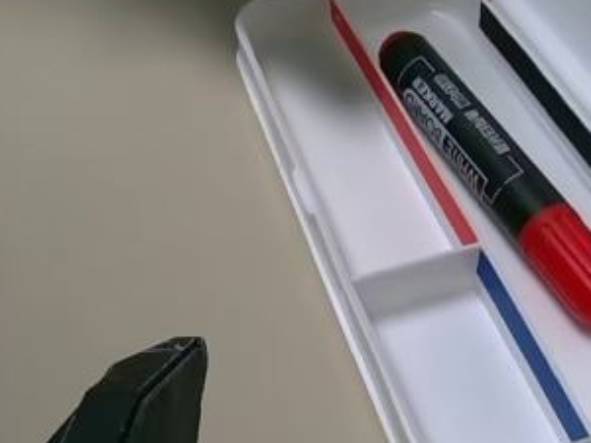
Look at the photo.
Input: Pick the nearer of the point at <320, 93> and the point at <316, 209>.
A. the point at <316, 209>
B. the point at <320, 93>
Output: A
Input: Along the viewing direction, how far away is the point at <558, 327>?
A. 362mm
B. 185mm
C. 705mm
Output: B
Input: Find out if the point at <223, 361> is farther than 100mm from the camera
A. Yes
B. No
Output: A
